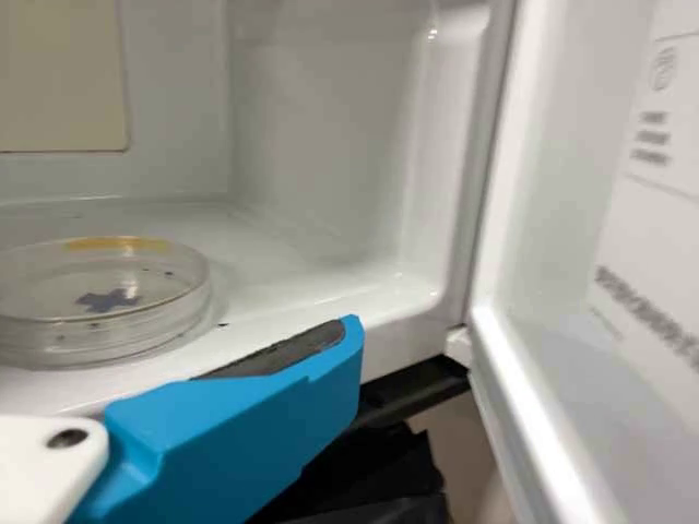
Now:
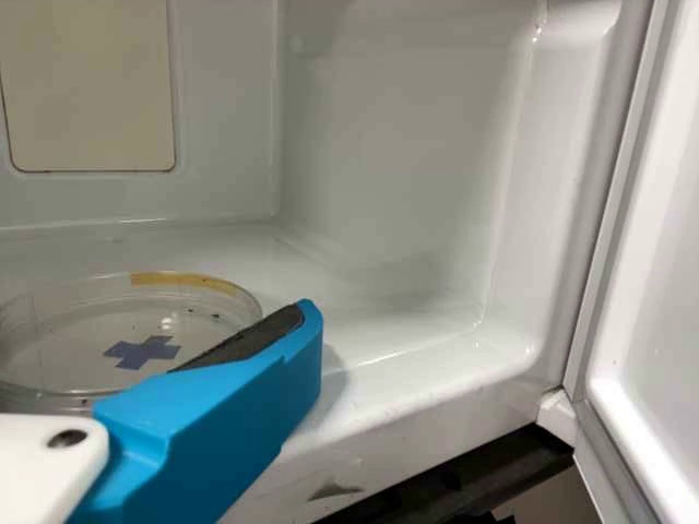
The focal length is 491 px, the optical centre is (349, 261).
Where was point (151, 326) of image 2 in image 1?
[113, 282]
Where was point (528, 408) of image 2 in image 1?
[435, 341]
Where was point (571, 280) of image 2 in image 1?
[464, 235]
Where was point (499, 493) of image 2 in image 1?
[412, 409]
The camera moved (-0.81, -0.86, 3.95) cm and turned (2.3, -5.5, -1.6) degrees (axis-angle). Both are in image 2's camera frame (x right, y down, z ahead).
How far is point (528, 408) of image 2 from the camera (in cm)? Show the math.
In image 1: (435, 341)
Lens distortion: small
Corrected for the turn = (435, 341) rotated by (-2.3, 5.5, 1.6) degrees = (483, 366)
Parallax in x = 483 − 528 = -45 px
Pixels from centre = 483 − 349 = 134 px
Depth = (focal length × move right − pixels from centre × move ahead) / parallax = (491 × (-0.81) − 134 × 3.95) / (-45) = (-397.71 − 529.3) / (-45) = -927.01 / (-45) = 20.6 cm
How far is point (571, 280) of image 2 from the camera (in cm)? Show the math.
In image 1: (464, 235)
Lens distortion: small
Corrected for the turn = (464, 235) rotated by (-2.3, 5.5, 1.6) degrees = (515, 258)
Parallax in x = 515 − 571 = -56 px
Pixels from centre = 515 − 349 = 166 px
Depth = (focal length × move right − pixels from centre × move ahead) / parallax = (491 × (-0.81) − 166 × 3.95) / (-56) = (-397.71 − 655.7) / (-56) = -1053.41 / (-56) = 18.8 cm
